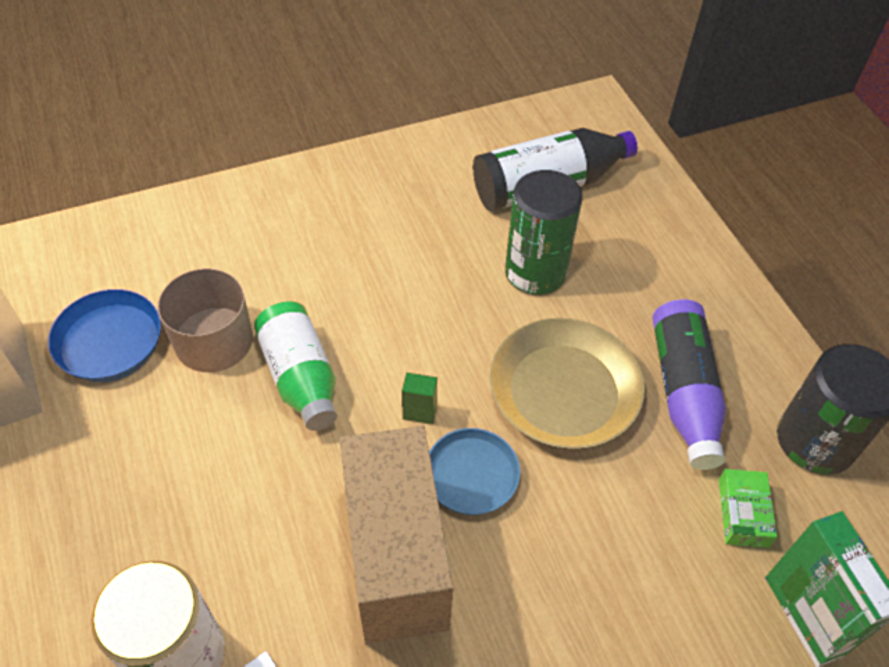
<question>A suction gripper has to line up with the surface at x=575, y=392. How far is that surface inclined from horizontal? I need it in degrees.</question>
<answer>~0°</answer>
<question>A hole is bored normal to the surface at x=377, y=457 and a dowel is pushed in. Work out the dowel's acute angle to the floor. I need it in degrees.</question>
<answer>~90°</answer>
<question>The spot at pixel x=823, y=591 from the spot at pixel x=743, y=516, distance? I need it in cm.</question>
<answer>~10.2 cm</answer>
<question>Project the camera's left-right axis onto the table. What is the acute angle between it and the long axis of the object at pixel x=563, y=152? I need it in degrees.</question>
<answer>~22°</answer>
